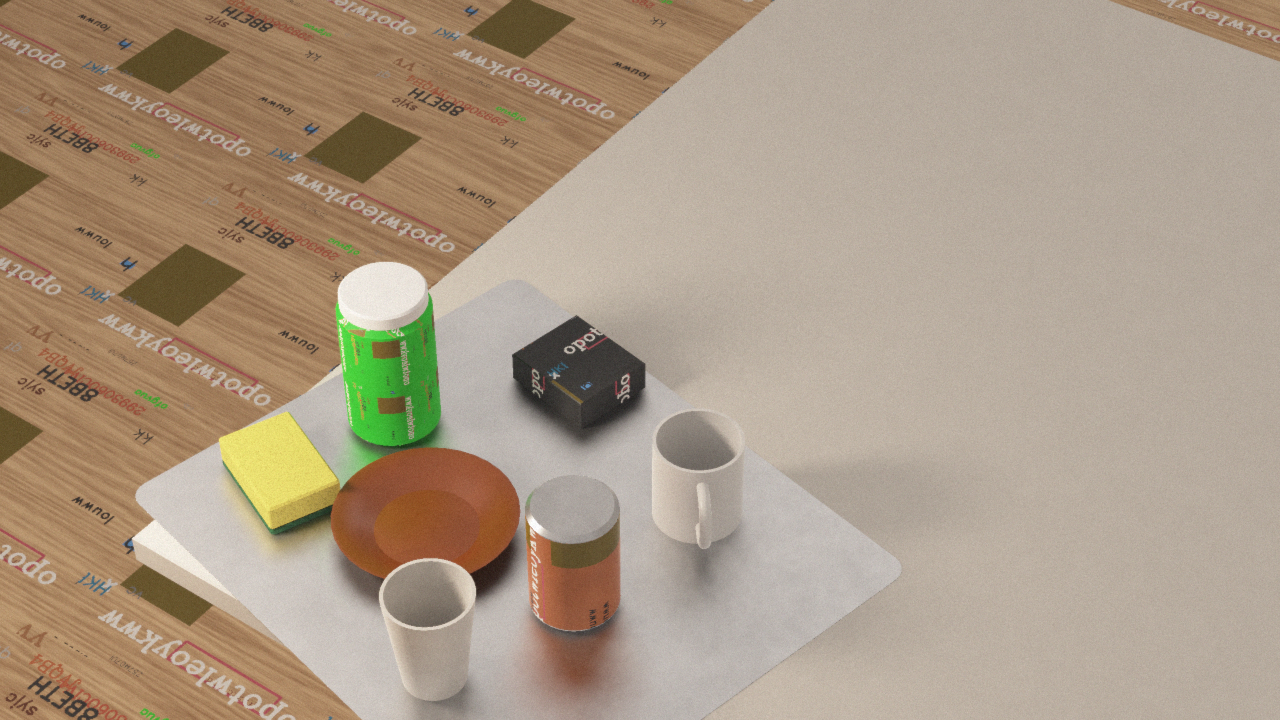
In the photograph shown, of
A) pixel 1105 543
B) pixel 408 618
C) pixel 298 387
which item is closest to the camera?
pixel 408 618

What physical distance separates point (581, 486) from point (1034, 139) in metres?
0.75

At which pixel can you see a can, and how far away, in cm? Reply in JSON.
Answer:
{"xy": [573, 552], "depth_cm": 181.3}

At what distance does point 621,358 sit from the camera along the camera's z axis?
207.6 centimetres

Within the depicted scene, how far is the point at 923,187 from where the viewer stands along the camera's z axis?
7.566 feet

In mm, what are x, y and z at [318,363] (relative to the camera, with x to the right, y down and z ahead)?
(-442, 5, 3238)

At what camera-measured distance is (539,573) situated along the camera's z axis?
1845 millimetres

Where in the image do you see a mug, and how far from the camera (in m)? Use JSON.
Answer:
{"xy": [697, 493], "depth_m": 1.897}

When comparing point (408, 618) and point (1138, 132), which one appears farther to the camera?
point (1138, 132)

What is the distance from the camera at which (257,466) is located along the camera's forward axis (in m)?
1.97

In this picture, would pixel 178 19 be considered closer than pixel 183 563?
No

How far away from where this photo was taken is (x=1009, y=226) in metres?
2.26

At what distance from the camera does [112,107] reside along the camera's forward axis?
12.071ft

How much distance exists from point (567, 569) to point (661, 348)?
35.9 cm

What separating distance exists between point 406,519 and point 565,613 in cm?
18.5

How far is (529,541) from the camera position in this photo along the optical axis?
1836 millimetres

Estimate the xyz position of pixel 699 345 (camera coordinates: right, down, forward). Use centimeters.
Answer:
(5.4, -1.3, 213.4)

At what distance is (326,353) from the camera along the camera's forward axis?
10.674 ft

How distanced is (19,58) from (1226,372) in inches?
91.03
